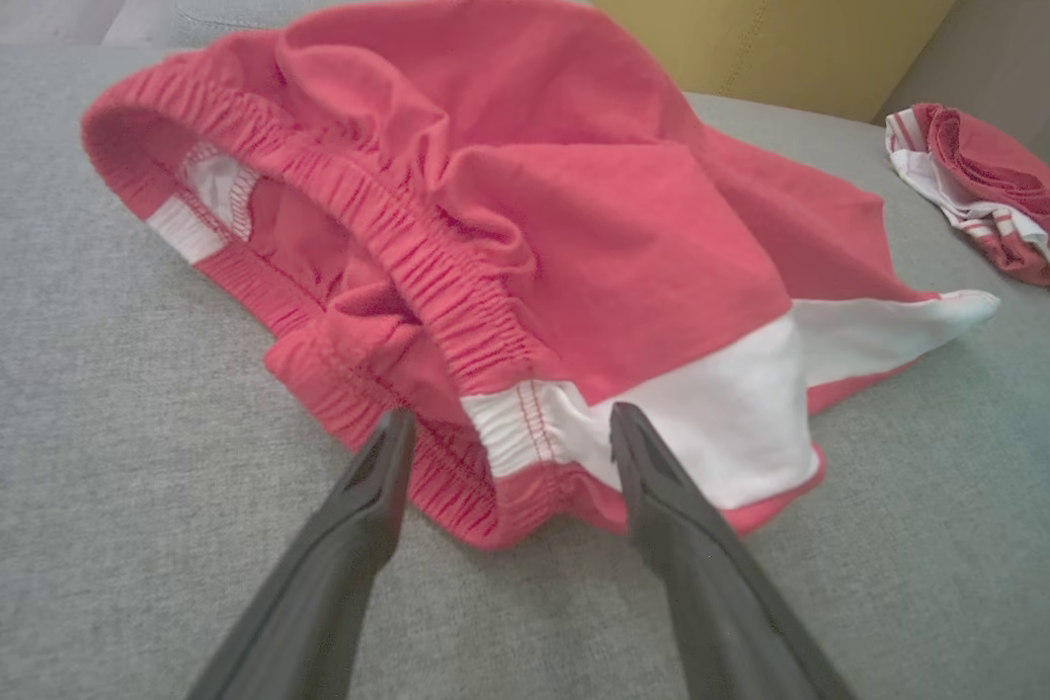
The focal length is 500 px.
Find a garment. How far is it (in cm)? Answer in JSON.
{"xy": [435, 171], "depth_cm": 11.8}
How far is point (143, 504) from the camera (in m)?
0.12
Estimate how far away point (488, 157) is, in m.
0.12
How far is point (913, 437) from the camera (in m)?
0.19
